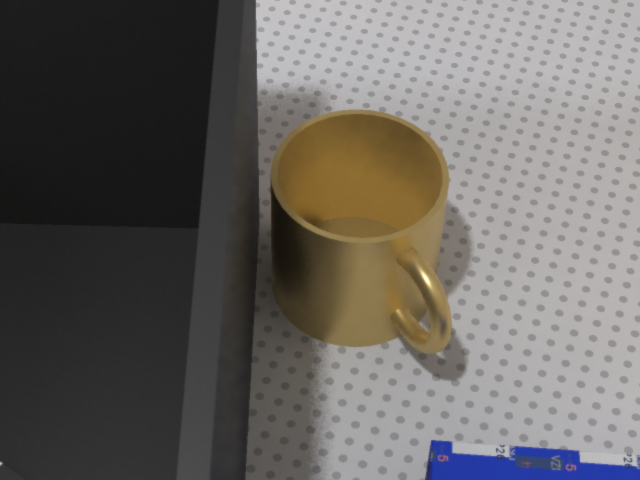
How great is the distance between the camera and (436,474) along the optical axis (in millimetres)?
620

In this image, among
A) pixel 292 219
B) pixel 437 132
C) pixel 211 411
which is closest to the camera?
pixel 211 411

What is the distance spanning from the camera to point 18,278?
2.374 feet

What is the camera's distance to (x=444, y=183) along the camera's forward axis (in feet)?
2.185

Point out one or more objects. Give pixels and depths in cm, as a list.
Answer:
- mug (360, 198): 74.0 cm

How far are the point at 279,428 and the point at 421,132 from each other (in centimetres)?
15.4

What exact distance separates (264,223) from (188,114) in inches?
3.70

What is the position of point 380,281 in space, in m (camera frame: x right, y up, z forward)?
(0.028, -0.019, 0.667)

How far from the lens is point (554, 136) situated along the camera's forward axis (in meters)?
0.797

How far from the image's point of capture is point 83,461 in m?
0.659

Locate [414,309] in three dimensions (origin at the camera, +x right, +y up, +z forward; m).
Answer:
(0.046, -0.034, 0.701)

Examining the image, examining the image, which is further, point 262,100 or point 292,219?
point 262,100

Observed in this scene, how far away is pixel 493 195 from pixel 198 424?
37.9 centimetres

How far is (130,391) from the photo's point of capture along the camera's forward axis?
68.3cm

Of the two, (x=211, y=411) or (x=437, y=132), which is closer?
(x=211, y=411)

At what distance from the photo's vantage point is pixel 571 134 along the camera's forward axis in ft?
2.618

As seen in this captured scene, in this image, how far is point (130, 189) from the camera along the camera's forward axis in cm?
72.3

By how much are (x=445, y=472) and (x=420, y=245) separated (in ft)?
0.345
